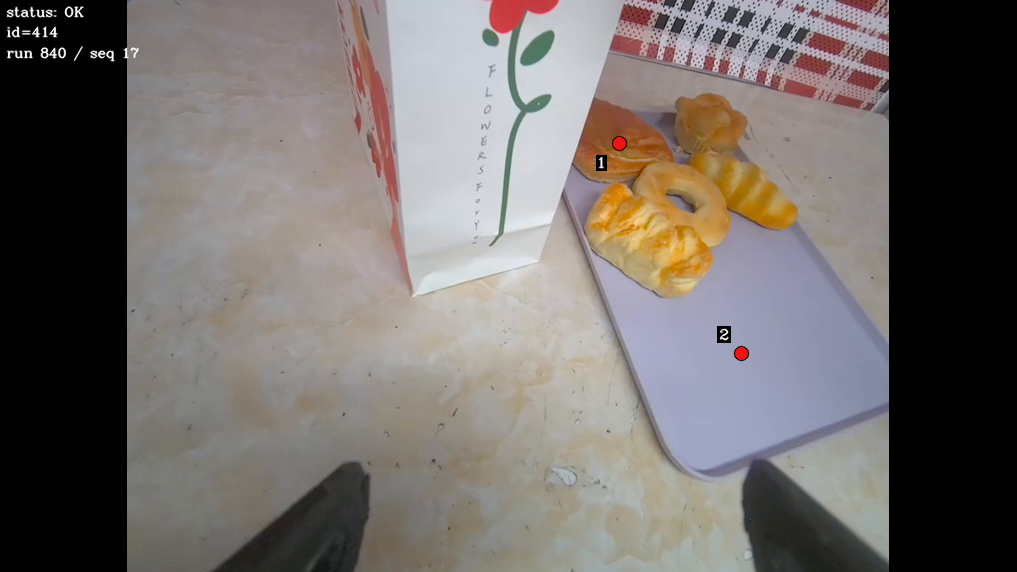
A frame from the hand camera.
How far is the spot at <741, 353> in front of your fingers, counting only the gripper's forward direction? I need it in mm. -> Approx. 200 mm.
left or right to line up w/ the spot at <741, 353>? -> Right.
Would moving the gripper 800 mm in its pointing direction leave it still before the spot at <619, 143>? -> No.
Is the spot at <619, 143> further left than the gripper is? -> No.
